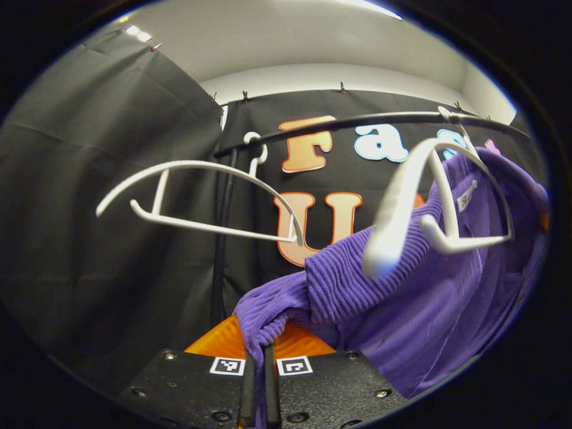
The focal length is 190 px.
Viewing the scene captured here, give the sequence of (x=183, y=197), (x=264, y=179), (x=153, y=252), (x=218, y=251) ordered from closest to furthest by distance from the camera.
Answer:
(x=218, y=251) < (x=153, y=252) < (x=183, y=197) < (x=264, y=179)

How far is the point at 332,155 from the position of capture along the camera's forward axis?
71.1cm

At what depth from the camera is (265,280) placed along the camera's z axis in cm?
74.4

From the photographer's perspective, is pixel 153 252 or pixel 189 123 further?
pixel 189 123

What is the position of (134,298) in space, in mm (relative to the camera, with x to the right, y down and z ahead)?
(-441, 290, 381)

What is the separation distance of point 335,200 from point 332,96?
65.1cm

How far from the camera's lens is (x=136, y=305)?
37.9cm

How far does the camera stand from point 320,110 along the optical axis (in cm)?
79.4

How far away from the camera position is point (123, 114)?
1.133 ft

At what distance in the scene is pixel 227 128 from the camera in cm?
91.7

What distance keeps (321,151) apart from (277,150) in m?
0.193

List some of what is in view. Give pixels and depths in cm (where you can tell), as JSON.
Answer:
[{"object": "vertical black post", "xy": [223, 238]}, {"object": "black rail", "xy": [357, 123], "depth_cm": 22.0}, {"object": "purple ribbed garment", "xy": [405, 309]}, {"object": "white hanger", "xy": [446, 195]}]

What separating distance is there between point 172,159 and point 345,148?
2.213ft

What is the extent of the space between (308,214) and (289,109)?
2.033 ft

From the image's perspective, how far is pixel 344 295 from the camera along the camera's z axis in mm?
96

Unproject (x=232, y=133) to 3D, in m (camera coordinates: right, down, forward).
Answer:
(-0.274, -0.495, 0.900)

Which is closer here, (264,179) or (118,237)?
(118,237)

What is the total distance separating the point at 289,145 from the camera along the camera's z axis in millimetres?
774
